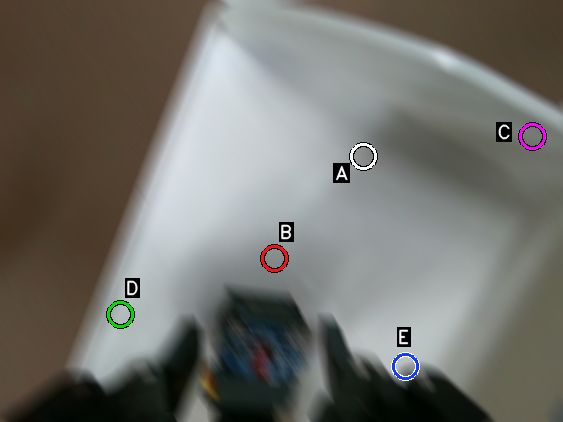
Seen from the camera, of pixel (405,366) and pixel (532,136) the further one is pixel (405,366).
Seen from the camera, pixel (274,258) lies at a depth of 6.4 inches.
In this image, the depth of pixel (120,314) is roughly 6.1 inches.
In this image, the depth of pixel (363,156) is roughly 6.3 inches.
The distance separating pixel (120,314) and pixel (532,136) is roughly 7.2 inches.
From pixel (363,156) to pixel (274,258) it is 2.5 inches.
